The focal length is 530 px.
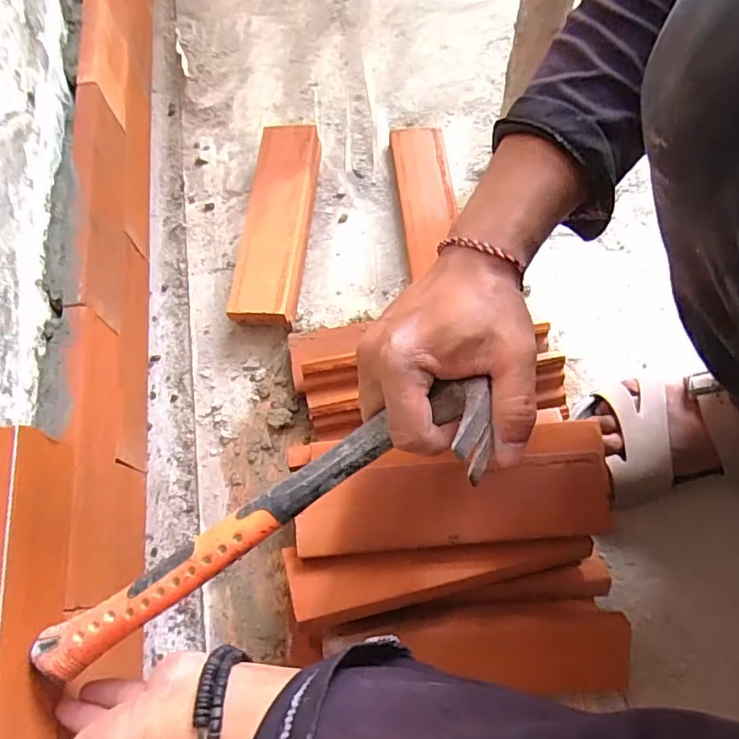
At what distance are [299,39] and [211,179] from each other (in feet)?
0.723

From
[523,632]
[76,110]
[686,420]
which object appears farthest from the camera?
[76,110]

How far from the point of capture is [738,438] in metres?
0.424

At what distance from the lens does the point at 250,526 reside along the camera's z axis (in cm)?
29.3

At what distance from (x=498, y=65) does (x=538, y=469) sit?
20.06 inches

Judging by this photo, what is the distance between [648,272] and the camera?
55.8cm

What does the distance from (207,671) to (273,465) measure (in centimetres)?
25.1

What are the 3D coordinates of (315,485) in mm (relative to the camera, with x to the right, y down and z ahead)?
(-30, 66, 294)

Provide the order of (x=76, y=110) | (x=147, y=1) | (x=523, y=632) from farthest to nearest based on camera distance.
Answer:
1. (x=147, y=1)
2. (x=76, y=110)
3. (x=523, y=632)

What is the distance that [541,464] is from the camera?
15.31 inches

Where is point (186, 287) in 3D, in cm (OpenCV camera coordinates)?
(-19.3, -8.4, 56.7)

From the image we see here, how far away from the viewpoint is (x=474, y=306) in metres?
0.274

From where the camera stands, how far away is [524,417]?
0.841 feet

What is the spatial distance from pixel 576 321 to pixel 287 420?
307 millimetres

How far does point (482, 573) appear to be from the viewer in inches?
14.68

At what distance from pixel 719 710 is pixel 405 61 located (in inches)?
28.85

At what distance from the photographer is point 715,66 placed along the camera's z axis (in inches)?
7.06

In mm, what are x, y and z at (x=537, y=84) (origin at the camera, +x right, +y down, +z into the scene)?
(93, -156, 306)

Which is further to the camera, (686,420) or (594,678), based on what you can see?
(686,420)

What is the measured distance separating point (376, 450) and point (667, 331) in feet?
1.274

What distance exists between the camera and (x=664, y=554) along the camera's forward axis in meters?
0.456

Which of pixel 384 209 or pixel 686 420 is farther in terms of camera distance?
pixel 384 209
